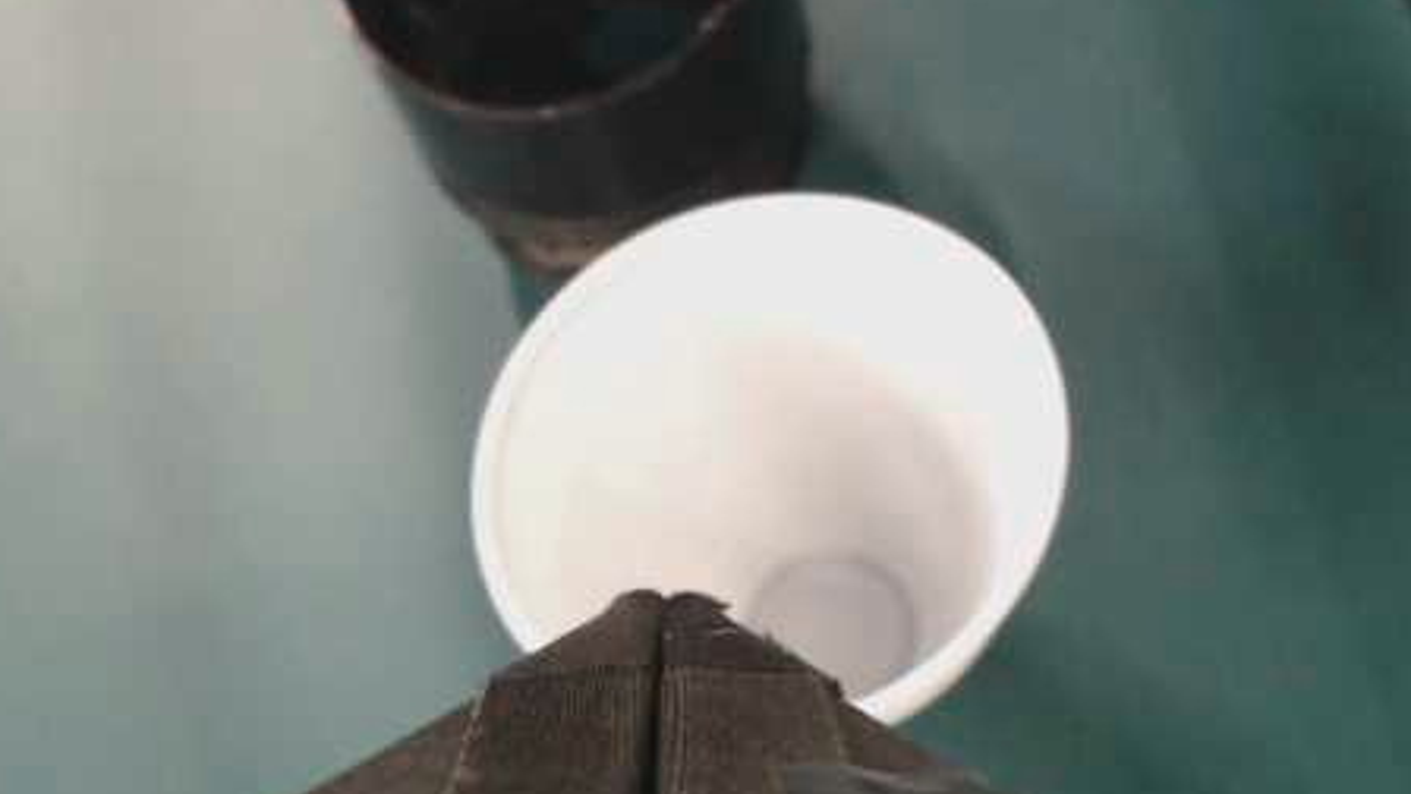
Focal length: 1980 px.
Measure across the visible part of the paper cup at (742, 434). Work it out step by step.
Physical size ≈ 7.8 cm
Endpoints: (496, 385), (1061, 498)
Size in pixels = √((1061 − 496)² + (498 − 385)²) = 576 px
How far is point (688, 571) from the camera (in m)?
0.316
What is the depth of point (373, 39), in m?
0.319
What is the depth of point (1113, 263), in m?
0.343
